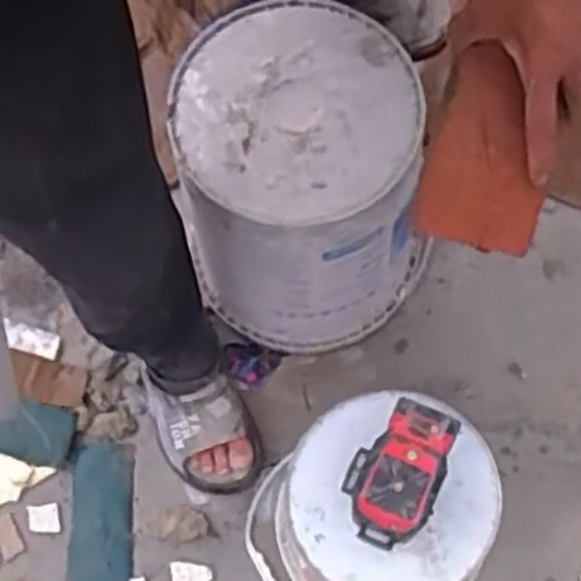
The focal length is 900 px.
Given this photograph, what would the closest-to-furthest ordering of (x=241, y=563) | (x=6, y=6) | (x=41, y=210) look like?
(x=6, y=6)
(x=41, y=210)
(x=241, y=563)

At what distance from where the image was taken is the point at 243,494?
1193mm

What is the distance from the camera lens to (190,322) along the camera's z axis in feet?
3.55

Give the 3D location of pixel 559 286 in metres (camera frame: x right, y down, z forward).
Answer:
(0.377, -0.004, 1.265)

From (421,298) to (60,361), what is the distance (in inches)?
20.27

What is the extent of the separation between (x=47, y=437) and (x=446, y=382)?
55.6 cm

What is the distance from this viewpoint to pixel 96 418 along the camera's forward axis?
124.2 cm

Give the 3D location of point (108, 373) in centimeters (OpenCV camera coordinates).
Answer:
(-25.2, 11.8, 126.8)

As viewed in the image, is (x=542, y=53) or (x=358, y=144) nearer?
(x=542, y=53)

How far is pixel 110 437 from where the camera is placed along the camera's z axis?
1.23 m

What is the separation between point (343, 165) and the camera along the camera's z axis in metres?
0.94

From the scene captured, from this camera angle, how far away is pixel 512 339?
1.26 m

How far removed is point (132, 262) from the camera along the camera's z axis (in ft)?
2.58

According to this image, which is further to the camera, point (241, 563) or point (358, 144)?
point (241, 563)

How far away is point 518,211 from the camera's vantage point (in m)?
0.69

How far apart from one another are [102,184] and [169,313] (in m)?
0.37

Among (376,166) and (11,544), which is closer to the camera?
(376,166)

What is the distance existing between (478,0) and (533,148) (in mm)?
105

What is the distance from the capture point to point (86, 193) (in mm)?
682

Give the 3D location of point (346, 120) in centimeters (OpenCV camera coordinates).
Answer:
(5.9, -17.1, 95.7)

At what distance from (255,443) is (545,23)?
0.73 metres

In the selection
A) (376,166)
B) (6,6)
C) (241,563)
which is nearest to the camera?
(6,6)
